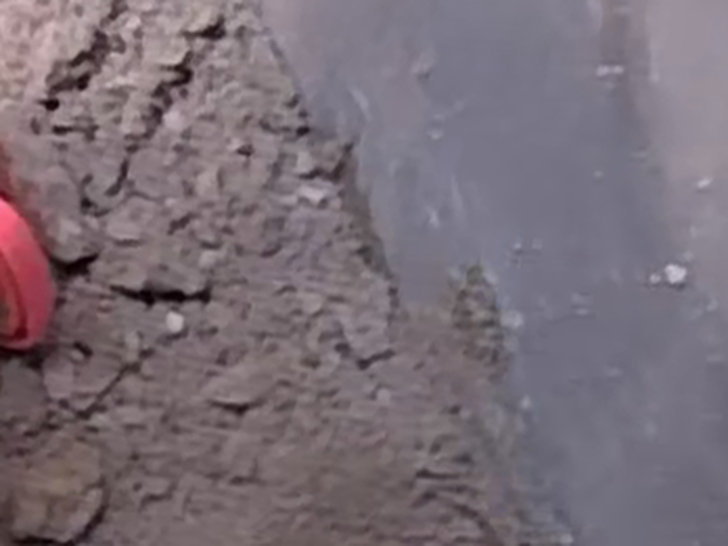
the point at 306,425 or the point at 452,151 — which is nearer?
the point at 452,151

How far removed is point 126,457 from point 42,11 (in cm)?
18.9

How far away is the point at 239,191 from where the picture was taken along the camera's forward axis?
0.636 meters

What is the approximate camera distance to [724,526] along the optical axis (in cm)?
43.4

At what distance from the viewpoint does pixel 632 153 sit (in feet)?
1.306

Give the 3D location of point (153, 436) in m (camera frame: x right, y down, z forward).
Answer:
(-0.084, 0.065, 0.611)

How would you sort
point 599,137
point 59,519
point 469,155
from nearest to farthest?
point 599,137, point 469,155, point 59,519

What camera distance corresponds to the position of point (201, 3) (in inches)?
24.67

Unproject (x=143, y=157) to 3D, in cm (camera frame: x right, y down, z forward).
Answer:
(-9.1, -4.8, 63.5)

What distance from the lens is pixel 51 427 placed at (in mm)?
610

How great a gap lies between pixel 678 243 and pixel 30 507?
0.299 meters

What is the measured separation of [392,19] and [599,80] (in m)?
0.132

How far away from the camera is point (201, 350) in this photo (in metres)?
0.628

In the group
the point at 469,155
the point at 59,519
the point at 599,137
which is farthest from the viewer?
the point at 59,519

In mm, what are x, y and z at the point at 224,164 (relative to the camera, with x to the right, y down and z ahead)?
(-58, -45, 638)

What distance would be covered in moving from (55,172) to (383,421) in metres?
0.165

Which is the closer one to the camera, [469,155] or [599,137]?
[599,137]

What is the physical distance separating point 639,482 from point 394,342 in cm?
16.2

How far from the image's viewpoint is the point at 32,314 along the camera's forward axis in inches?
22.84

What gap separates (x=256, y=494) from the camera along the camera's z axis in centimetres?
60.6

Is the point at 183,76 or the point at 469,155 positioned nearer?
the point at 469,155

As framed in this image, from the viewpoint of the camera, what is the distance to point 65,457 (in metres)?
0.599

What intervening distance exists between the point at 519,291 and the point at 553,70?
0.342 ft
